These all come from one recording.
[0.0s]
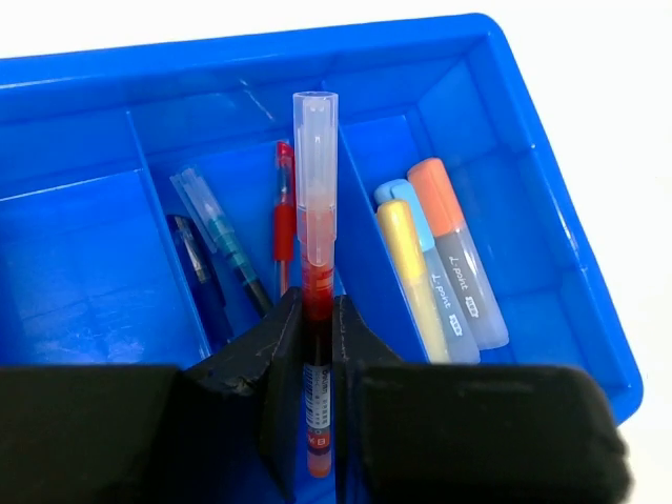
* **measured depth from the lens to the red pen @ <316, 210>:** 110 mm
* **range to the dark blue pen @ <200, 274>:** 200 mm
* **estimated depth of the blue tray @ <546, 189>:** 194 mm
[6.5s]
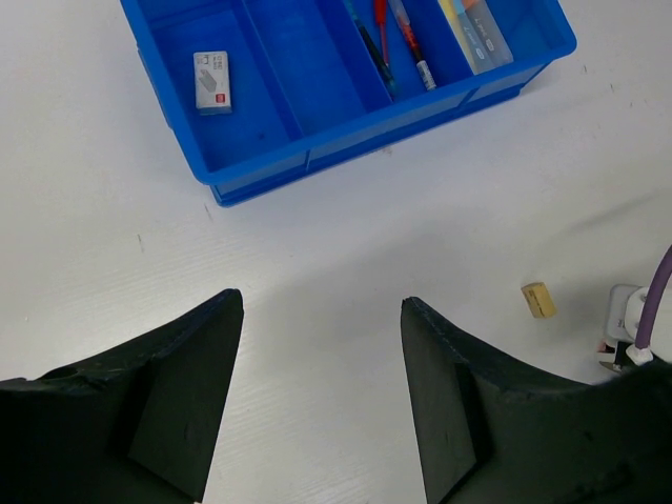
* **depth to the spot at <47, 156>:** 364 mm
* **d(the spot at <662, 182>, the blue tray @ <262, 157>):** 439 mm
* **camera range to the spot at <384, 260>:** 394 mm
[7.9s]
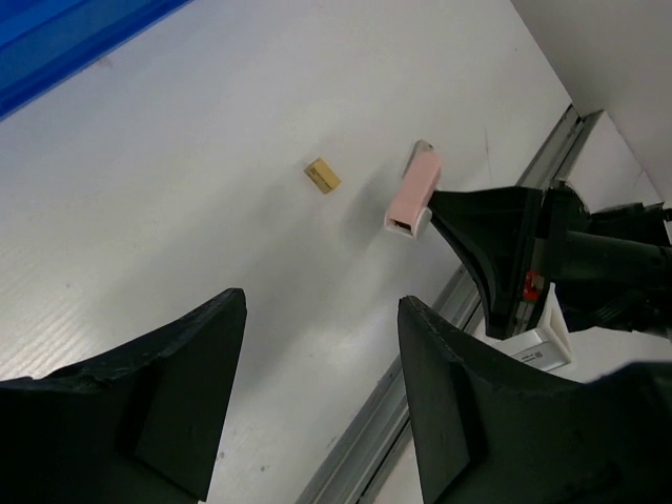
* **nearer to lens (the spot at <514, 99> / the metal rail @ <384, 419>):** the metal rail @ <384, 419>
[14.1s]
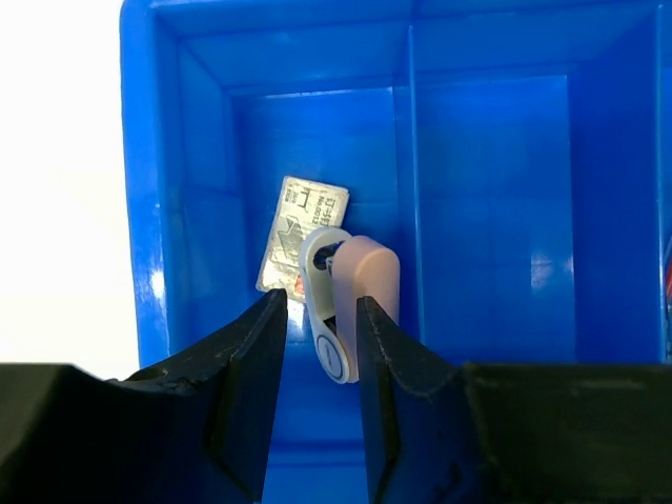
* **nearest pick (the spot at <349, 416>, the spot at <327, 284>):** the spot at <327, 284>
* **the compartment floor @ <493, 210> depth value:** 199 mm
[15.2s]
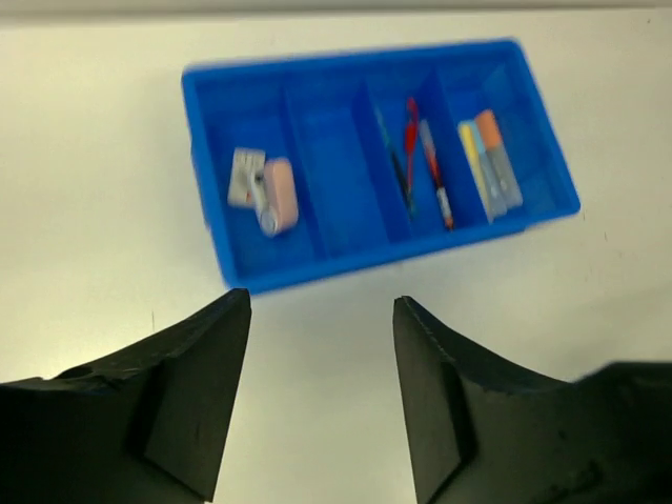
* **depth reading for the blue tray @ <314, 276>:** 335 mm
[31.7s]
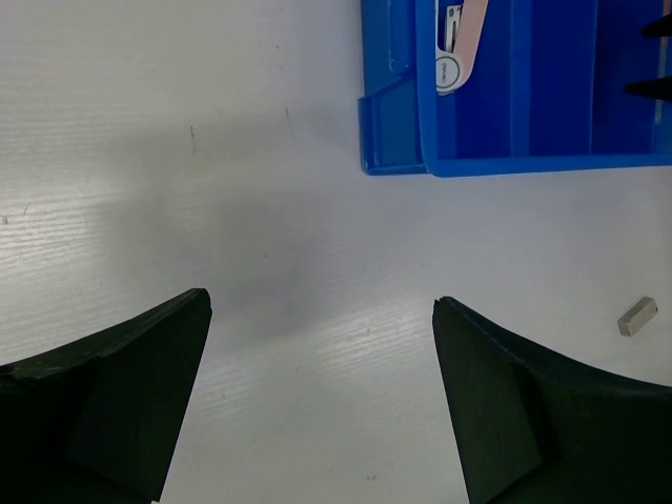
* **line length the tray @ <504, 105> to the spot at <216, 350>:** 290 mm
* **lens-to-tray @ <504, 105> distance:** 333 mm
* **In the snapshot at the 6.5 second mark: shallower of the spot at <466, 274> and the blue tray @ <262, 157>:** the blue tray @ <262, 157>
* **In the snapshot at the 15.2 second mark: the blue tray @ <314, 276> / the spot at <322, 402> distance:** 136 mm
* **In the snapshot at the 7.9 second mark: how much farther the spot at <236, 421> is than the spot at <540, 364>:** 121 mm
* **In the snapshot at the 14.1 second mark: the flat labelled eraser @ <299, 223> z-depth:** 188 mm
